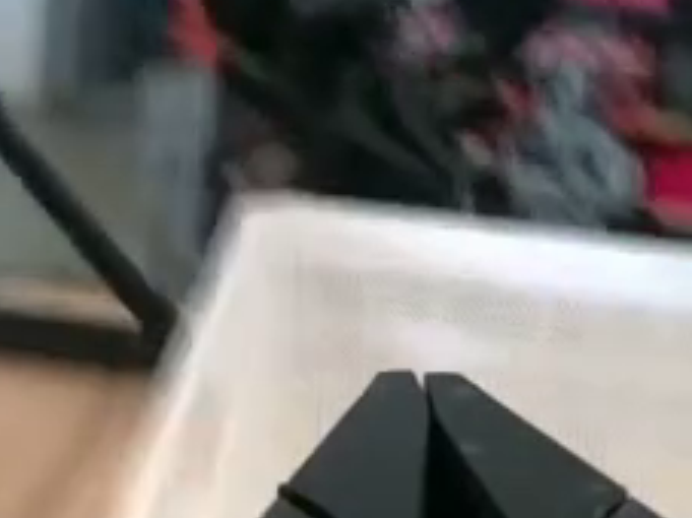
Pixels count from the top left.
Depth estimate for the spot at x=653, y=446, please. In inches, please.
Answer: Its depth is about 17.1 in.
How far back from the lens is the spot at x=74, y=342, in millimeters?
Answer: The camera is 772 mm from the spot at x=74, y=342.
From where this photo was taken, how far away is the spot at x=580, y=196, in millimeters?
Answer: Depth: 2352 mm.
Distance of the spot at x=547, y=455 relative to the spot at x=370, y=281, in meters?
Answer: Estimated: 0.338 m.
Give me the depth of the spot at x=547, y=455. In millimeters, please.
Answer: Somewhere near 83 mm.
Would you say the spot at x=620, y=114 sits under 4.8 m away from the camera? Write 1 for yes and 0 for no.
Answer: 1
